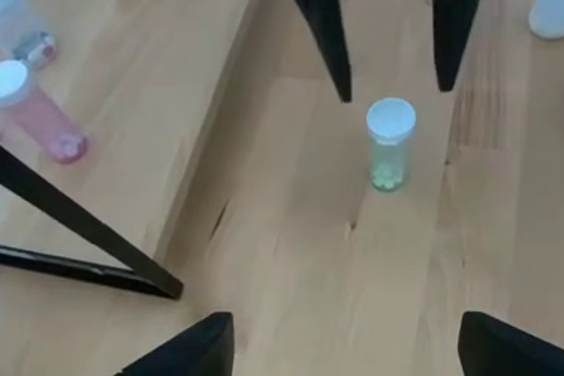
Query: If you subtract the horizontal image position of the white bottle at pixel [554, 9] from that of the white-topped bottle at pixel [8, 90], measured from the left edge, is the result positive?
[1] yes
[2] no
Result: 2
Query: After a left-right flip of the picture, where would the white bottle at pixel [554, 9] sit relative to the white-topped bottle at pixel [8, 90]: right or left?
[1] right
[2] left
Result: 2
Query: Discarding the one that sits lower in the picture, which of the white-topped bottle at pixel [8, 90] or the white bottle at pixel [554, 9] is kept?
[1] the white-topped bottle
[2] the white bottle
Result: 2
